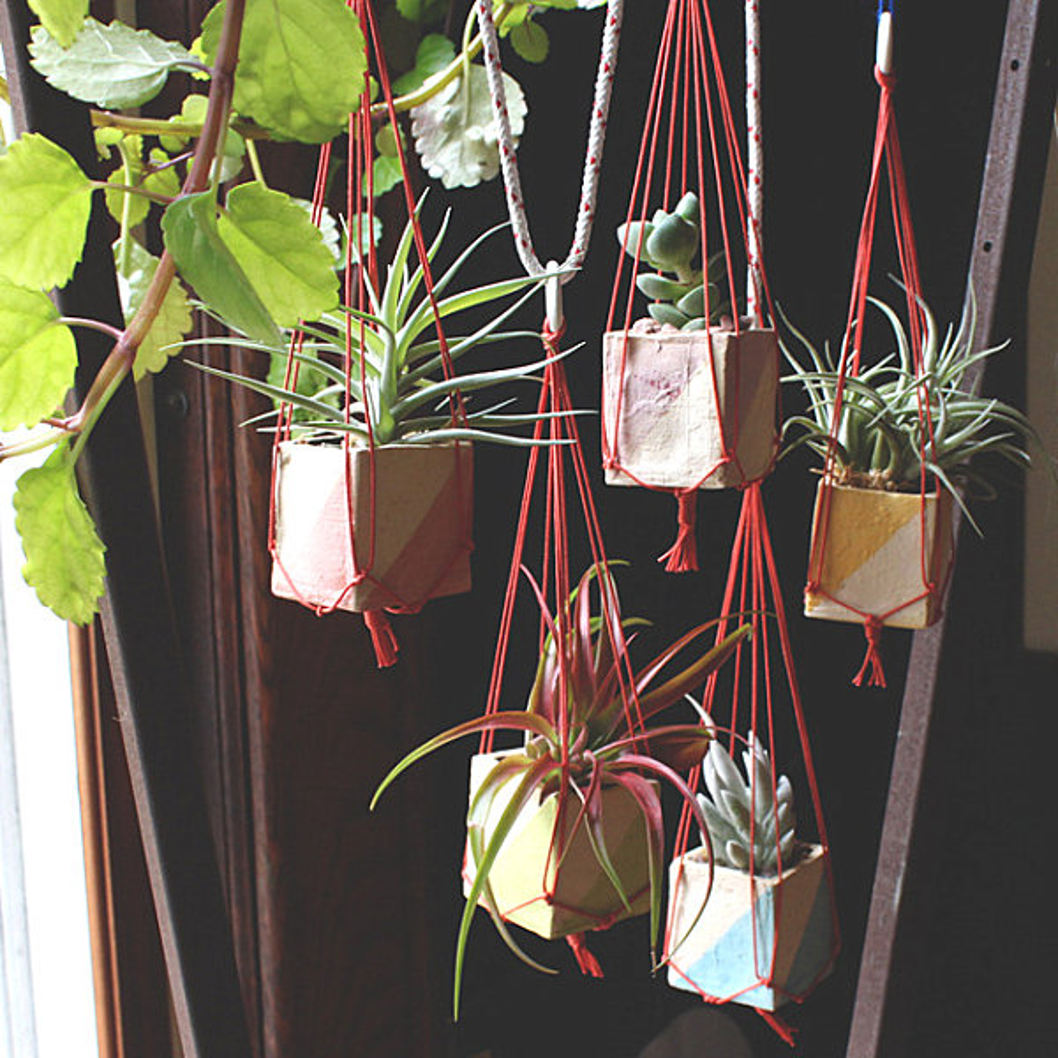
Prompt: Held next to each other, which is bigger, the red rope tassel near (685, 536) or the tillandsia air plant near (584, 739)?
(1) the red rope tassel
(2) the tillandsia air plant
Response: 2

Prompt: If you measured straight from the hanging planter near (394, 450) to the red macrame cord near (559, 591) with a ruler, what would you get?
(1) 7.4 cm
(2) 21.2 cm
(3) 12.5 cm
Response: 3

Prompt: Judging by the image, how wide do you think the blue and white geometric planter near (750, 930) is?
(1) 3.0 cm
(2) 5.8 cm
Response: 2

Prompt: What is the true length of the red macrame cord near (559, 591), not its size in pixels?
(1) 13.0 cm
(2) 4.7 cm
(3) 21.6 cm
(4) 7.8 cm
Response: 3

